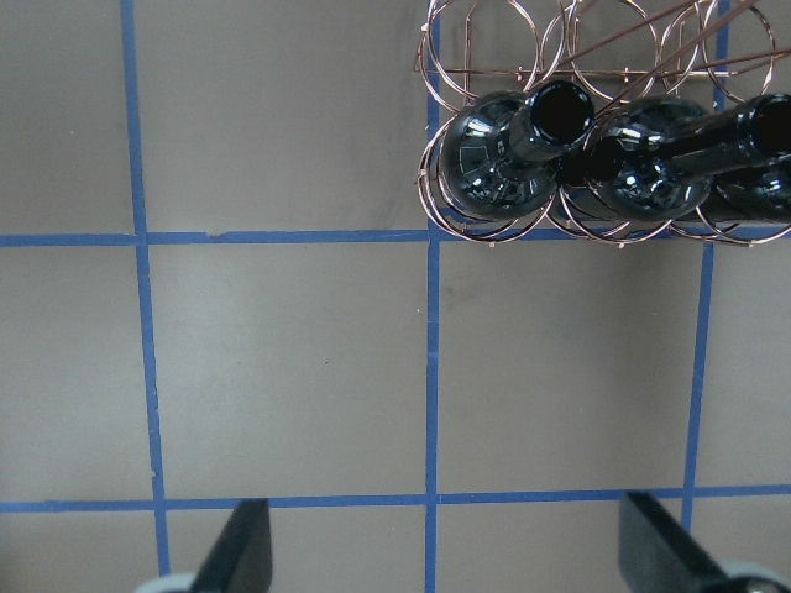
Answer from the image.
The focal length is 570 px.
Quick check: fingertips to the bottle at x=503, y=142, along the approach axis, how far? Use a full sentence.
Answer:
Only counting the approach direction, the bottle at x=503, y=142 is forward of the fingertip plane by 13.4 cm.
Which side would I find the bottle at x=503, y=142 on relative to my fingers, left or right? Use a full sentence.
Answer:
Relative to the gripper, the bottle at x=503, y=142 is on the right.
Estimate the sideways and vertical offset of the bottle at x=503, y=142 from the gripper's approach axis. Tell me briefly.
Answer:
Go 4.0 cm right and 12.3 cm up.
